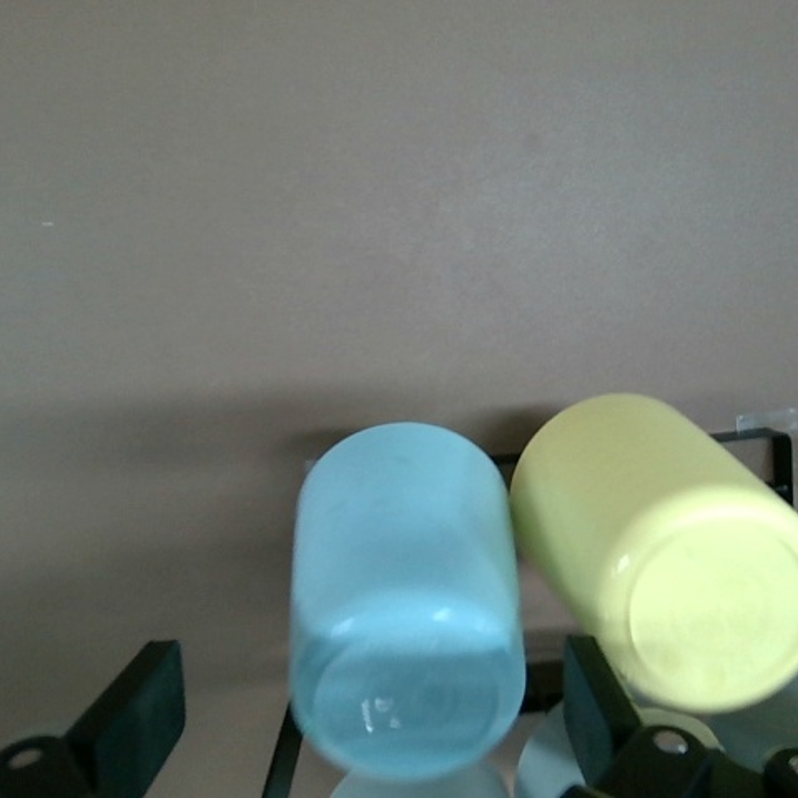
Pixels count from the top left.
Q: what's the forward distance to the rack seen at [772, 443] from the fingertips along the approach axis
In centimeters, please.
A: Something like 15.3 cm.
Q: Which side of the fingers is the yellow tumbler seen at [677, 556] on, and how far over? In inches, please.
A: 2.9 in to the right to line up with the yellow tumbler seen at [677, 556].
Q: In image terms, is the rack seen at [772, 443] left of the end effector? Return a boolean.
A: false
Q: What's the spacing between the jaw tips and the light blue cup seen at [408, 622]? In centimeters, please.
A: It's 1.4 cm.
